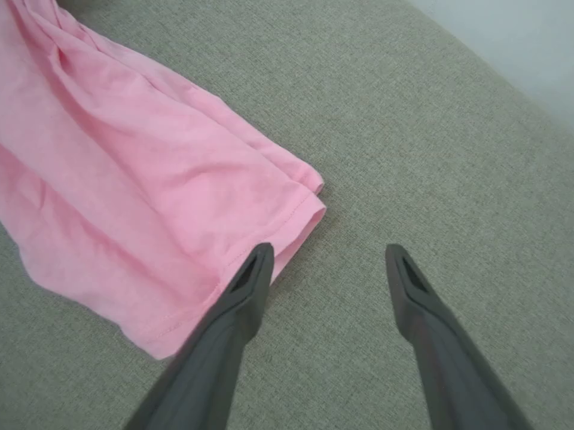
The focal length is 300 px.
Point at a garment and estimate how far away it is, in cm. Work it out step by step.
Location: (136, 186)
Edges: (30, 276), (162, 65)
Size in pixels = sqrt((162 - 30)^2 + (276 - 65)^2) = 249 px
True size: about 15.4 cm
Depth = focal length * true size / size in pixels = 300 * 15.4 / 249 = 18.6 cm
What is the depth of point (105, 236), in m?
0.168
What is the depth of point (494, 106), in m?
0.275
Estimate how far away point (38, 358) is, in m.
0.169
